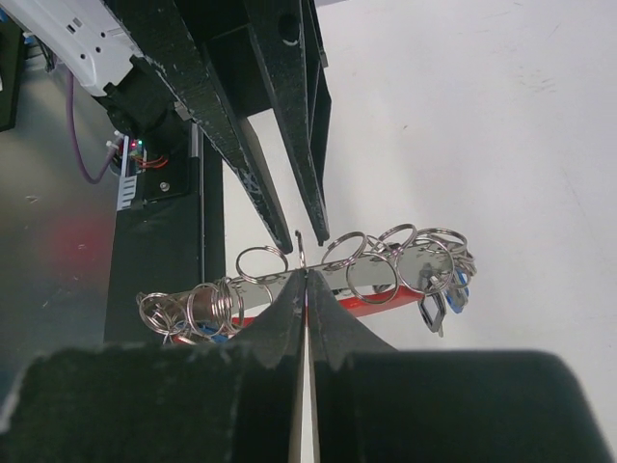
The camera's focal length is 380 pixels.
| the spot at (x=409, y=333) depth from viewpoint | 42.4 centimeters |
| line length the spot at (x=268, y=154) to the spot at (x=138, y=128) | 17.7 centimeters |
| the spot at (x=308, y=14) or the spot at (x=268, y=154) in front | The spot at (x=308, y=14) |
